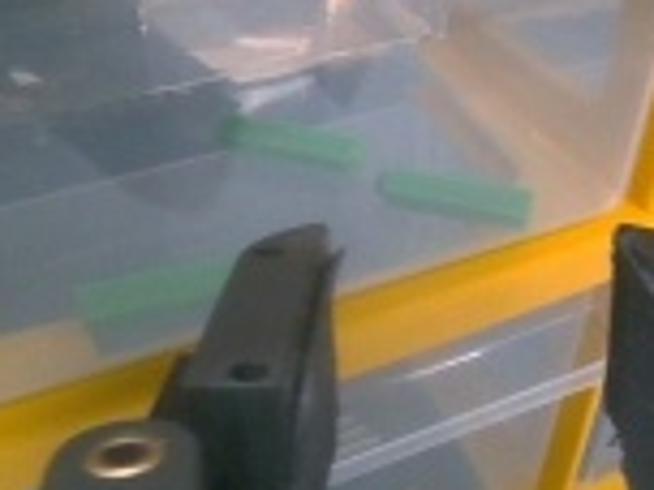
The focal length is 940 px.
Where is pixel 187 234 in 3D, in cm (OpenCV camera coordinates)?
(-1.4, -0.1, 9.4)

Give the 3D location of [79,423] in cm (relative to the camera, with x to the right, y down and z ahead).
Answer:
(-2.5, 1.8, 9.8)

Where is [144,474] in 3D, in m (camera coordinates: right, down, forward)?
(-0.013, 0.016, 0.068)

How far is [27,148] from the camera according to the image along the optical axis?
3.16 inches

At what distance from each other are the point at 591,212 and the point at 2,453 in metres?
0.10

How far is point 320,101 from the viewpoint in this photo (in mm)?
94

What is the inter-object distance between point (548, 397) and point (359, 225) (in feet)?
0.18

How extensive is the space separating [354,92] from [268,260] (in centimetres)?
2.1

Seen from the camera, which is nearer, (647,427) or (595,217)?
(647,427)

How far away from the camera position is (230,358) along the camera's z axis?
7.9 cm

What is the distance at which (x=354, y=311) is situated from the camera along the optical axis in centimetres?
13.4

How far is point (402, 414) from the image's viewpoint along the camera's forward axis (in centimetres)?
14.9

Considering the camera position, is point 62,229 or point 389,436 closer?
point 62,229

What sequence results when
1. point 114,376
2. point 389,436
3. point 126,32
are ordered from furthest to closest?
point 389,436
point 114,376
point 126,32

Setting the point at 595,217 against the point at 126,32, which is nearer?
the point at 126,32

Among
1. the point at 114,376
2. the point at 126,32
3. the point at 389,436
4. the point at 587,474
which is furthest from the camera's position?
the point at 587,474

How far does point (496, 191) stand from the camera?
137 mm

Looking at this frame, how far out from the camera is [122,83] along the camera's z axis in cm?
8.1

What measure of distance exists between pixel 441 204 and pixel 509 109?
0.02m

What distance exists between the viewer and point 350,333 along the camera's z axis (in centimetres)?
13.3

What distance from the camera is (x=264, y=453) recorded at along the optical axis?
76 mm

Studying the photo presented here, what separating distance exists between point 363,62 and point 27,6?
0.154 ft
